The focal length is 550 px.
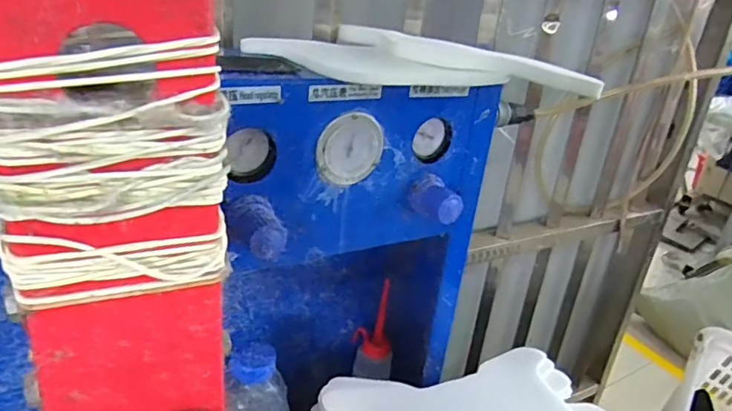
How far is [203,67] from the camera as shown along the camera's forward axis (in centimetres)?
15.9

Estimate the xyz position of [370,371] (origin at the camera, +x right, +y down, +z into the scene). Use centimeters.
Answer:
(0.6, 19.8, 65.8)

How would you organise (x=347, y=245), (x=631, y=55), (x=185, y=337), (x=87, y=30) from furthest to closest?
(x=631, y=55), (x=347, y=245), (x=185, y=337), (x=87, y=30)

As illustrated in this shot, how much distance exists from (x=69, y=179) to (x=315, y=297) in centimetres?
48.3

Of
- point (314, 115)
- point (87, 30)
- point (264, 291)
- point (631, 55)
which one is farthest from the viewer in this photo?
point (631, 55)

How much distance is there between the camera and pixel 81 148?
0.484 ft

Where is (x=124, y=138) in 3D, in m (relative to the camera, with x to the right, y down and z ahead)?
(-0.067, -0.019, 0.153)

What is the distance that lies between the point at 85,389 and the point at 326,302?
0.457 m

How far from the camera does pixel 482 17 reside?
0.616 m

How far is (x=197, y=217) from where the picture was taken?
177 mm

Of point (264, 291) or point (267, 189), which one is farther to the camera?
point (264, 291)

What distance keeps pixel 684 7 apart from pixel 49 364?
2.880ft

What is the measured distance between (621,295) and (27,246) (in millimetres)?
1063

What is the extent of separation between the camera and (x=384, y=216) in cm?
48.3

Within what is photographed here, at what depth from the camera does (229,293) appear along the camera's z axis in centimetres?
56.5

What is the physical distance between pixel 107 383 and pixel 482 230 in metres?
0.660

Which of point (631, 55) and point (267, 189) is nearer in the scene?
point (267, 189)

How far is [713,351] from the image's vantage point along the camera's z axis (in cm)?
82.7

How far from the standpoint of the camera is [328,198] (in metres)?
0.440

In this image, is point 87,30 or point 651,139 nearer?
point 87,30

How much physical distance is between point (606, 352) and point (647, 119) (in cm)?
48.0

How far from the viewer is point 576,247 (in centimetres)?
92.4

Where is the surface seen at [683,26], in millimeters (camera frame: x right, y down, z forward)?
(458, -259, 793)
